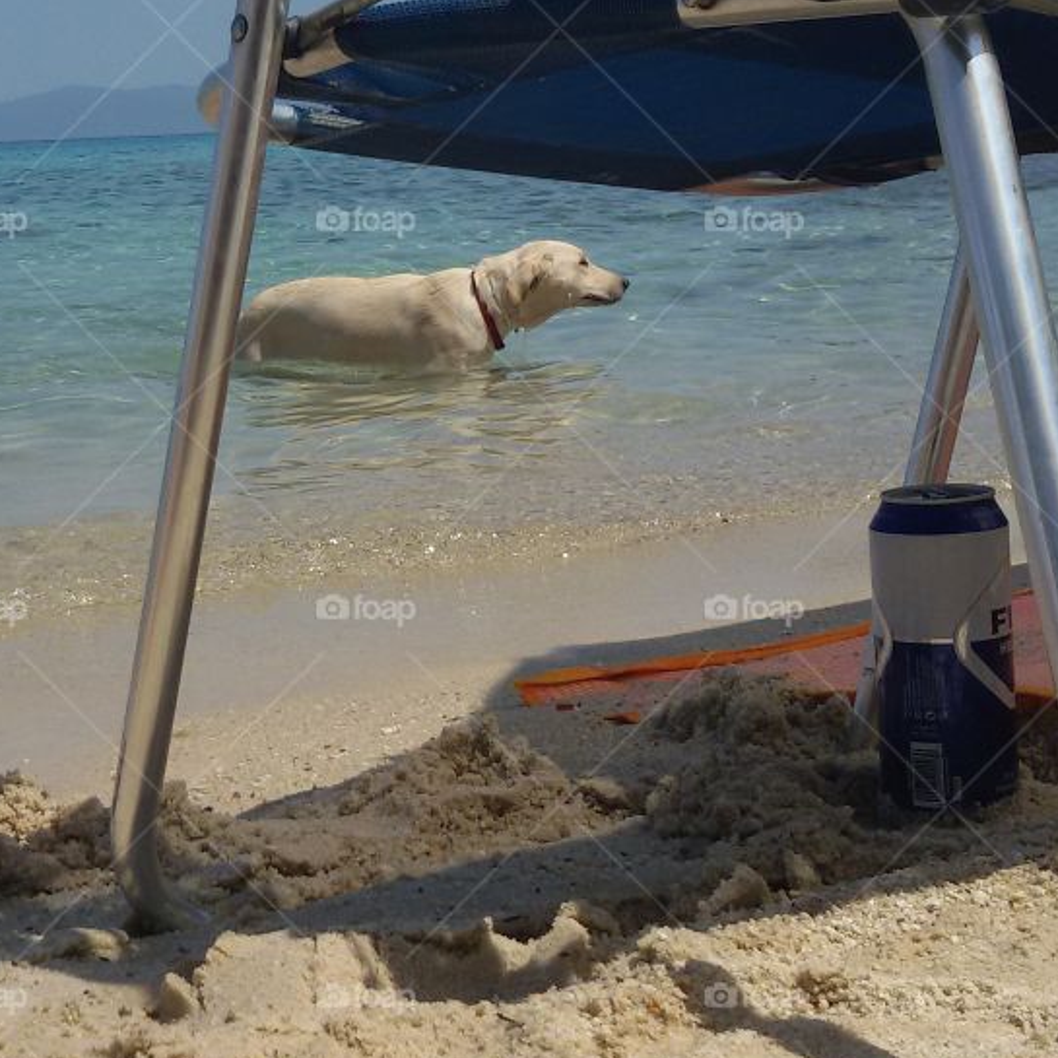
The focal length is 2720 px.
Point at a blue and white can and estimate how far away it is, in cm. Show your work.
Pixel: (942, 647)
Edge pixels: (938, 488), (948, 804)
Size in the image = √((948 − 938)² + (804 − 488)²) = 316 px
Real size ≈ 14.6 cm
Depth = focal length × real size / size in the image = 2720 × 14.6 / 316 = 125.7 cm
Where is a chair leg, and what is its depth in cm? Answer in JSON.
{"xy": [222, 280], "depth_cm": 117.6}
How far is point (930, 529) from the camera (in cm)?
125.1
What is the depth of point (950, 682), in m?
1.254
